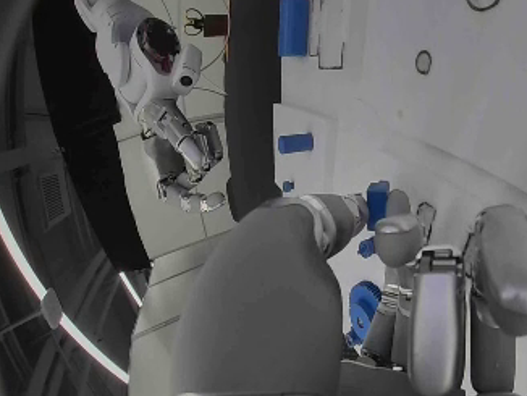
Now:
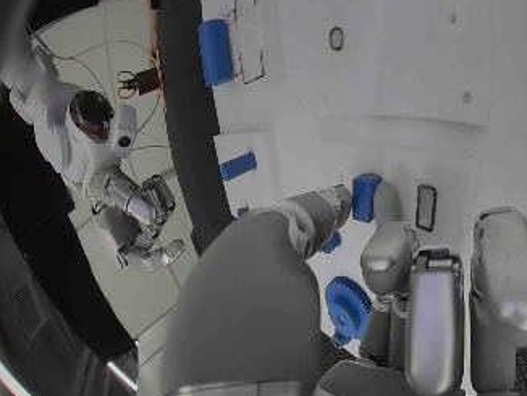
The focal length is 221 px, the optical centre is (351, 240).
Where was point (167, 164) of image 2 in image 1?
[217, 108]
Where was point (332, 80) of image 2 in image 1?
[410, 100]
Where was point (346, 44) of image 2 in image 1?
[433, 71]
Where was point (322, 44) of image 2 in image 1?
[407, 61]
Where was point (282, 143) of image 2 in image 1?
[343, 137]
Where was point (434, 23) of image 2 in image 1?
[523, 88]
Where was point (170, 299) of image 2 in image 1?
[191, 237]
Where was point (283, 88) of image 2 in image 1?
[357, 86]
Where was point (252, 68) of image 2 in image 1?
[331, 56]
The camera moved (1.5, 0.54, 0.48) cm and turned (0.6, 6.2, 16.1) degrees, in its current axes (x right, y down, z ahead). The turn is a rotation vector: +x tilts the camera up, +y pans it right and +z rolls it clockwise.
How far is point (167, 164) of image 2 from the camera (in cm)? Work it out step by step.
Same point in image 1: (217, 108)
Lens distortion: too large to triangulate
Depth ≈ 113.6 cm
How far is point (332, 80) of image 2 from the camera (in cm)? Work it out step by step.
Same point in image 1: (410, 100)
Lens distortion: too large to triangulate
Depth ≈ 12.8 cm
